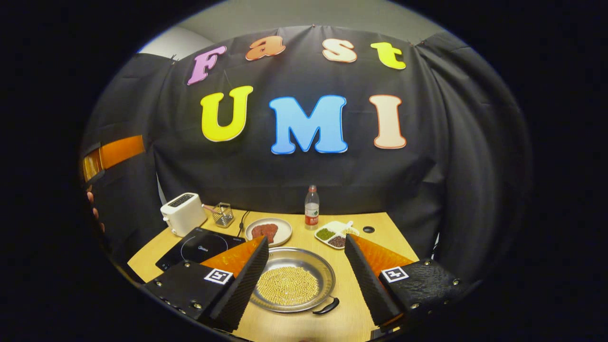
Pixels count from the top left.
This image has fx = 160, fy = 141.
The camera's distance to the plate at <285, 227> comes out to sixty-five centimetres.
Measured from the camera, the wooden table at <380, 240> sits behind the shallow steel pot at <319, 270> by fifteen centimetres.
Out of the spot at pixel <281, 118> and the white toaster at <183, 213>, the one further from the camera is the spot at pixel <281, 118>.
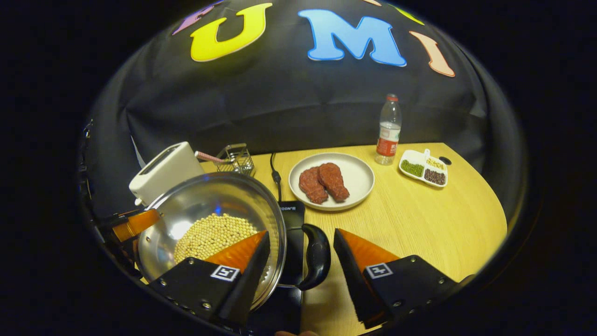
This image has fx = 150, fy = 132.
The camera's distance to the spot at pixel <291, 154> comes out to fifty-two centimetres.
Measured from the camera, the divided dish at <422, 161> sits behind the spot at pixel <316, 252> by twenty-four centimetres.
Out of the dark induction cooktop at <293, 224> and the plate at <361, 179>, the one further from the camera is the plate.
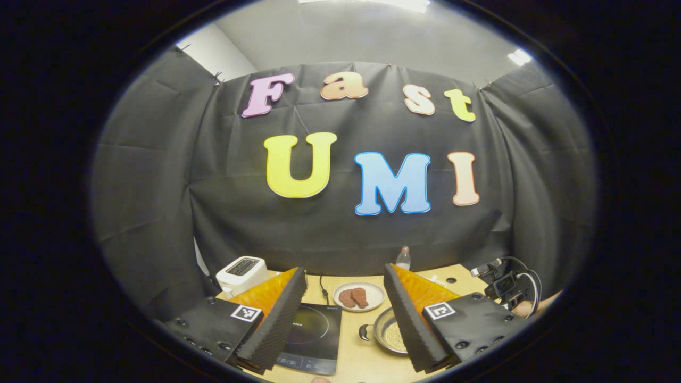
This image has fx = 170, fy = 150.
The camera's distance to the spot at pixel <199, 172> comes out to seventy-three centimetres.
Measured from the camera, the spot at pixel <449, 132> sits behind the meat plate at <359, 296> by thirteen centimetres.
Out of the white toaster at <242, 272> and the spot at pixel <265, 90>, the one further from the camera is the spot at pixel <265, 90>.
